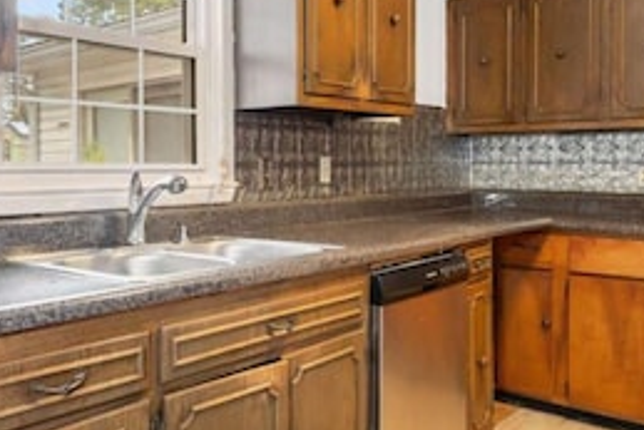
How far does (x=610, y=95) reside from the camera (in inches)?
145

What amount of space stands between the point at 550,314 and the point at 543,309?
40 millimetres

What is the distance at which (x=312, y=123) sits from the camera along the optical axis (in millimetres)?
2953

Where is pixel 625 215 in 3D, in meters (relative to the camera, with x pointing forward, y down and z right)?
(3.80, -0.02, 1.48)

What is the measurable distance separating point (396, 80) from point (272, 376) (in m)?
1.61

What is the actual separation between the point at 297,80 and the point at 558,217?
1915mm

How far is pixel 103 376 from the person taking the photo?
127 centimetres

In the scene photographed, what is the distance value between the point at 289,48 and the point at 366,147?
3.32ft

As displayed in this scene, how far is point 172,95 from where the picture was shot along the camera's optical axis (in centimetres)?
244

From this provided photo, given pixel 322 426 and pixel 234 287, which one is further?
pixel 322 426

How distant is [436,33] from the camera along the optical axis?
405 cm

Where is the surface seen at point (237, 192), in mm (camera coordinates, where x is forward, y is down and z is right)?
(2551, -91, -345)

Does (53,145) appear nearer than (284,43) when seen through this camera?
Yes

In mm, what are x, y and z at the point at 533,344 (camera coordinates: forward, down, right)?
(3549, 610, 963)

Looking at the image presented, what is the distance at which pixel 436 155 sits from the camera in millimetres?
4000

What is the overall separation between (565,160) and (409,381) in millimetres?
2222

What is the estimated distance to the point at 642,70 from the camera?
11.8 feet

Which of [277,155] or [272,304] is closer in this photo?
[272,304]

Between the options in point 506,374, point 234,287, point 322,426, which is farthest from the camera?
point 506,374

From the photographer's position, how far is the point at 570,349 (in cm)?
345

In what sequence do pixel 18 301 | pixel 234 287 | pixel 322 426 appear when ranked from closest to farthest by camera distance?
pixel 18 301 → pixel 234 287 → pixel 322 426

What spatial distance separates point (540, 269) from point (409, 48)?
127cm

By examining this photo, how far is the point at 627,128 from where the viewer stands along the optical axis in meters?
3.71
